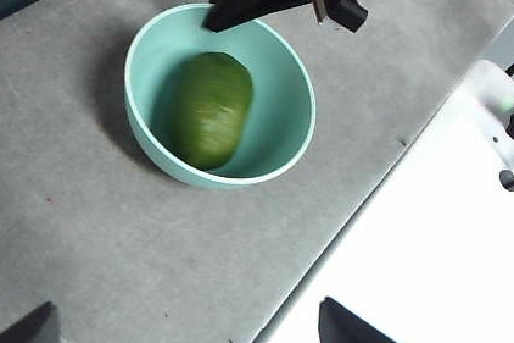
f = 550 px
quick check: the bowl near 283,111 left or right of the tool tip Right, that's it.
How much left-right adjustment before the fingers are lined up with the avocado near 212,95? I'd say 1.2 cm to the right.
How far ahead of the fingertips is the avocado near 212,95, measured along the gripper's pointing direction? The avocado near 212,95 is 23.3 cm ahead.
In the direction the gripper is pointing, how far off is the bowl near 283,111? Roughly 25.7 cm.
